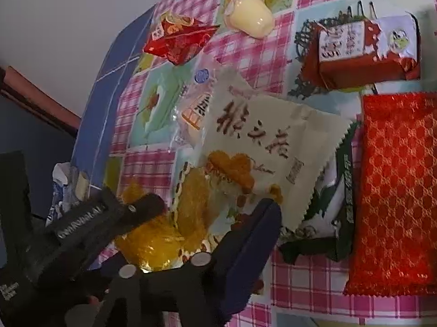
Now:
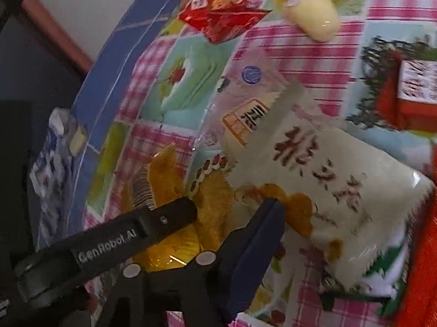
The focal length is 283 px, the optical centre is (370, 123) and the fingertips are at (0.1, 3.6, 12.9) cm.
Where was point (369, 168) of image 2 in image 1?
[292, 120]
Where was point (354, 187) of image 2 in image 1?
[282, 138]
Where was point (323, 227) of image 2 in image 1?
[261, 177]
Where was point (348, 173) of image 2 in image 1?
[275, 127]
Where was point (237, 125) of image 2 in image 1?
[193, 116]
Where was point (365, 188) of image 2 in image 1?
[290, 137]
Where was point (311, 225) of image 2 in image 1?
[253, 178]
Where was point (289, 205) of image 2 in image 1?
[232, 164]
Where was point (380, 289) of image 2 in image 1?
[324, 230]
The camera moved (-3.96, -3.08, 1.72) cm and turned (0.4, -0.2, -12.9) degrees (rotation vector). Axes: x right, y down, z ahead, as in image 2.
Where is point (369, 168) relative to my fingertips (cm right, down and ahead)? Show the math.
Same point in image 1: (292, 120)
Lens distortion: small
Without the rotation = (292, 120) rotated by (-0.4, 0.2, 12.9) degrees = (295, 105)
Shift in x = 295 - 369 = -74 px
Pixels from centre = 295 - 370 = -75 px
Depth = (focal length · move right - pixels from centre · move ahead) / shift = (283 · (-3.96) - (-75) · 1.72) / (-74) = (-1120.68 - (-129)) / (-74) = -991.68 / (-74) = 13.4 cm
Right of the camera = (x - centre x) · depth / focal length = (369 - 370) · 13.4 / 283 = 0.0 cm
Down from the camera = (y - centre y) · depth / focal length = (168 - 123) · 13.4 / 283 = 2.1 cm
Offset = (right, down, depth) - fingertips = (0.0, 2.1, 13.4) - (0.1, 3.6, 12.9) = (-0.1, -1.5, 0.5) cm
Would the fingertips close on that exact spot? maybe
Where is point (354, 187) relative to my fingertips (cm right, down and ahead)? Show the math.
Same point in image 1: (282, 138)
Lens distortion: small
Without the rotation = (282, 138) rotated by (-0.4, 0.2, 12.9) degrees = (282, 120)
Shift in x = 282 - 354 = -72 px
Pixels from centre = 282 - 370 = -88 px
Depth = (focal length · move right - pixels from centre · move ahead) / shift = (283 · (-3.96) - (-88) · 1.72) / (-72) = (-1120.68 - (-151.36)) / (-72) = -969.32 / (-72) = 13.5 cm
Right of the camera = (x - centre x) · depth / focal length = (354 - 370) · 13.5 / 283 = -0.8 cm
Down from the camera = (y - centre y) · depth / focal length = (187 - 123) · 13.5 / 283 = 3.1 cm
Offset = (right, down, depth) - fingertips = (-0.8, 3.1, 13.5) - (0.1, 3.6, 12.9) = (-0.9, -0.5, 0.6) cm
Would the fingertips close on that exact spot? maybe
